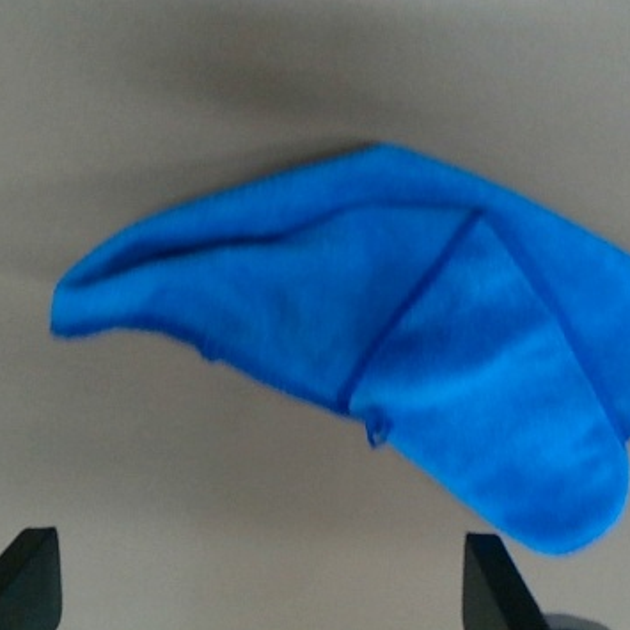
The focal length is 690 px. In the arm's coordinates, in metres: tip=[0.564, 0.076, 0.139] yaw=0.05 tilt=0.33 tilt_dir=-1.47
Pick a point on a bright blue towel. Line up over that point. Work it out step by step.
Bright blue towel: pixel (382, 284)
Going straight down, the gripper lands at: (275, 346)
Gap right in the image: about 0.041 m
Gap up in the image: about 0.014 m
Image right, in the arm's axes = (cos(yaw), sin(yaw)) = (cos(0.05), sin(0.05)) = (0.999, 0.050)
Image up, in the arm's axes = (-sin(yaw), cos(yaw)) = (-0.050, 0.999)
Move = gap right * image right + gap up * image up = 0.041 * (0.999, 0.050) + 0.014 * (-0.050, 0.999) = (0.040, 0.016) m
Target = tip + move = (0.564, 0.076) + (0.040, 0.016) = (0.604, 0.092) m
Length of the move = sqrt(0.040^2 + 0.016^2) = 0.043 m
Lined up before moving (within 0.02 m)? 0.043 >= 0.02, so no
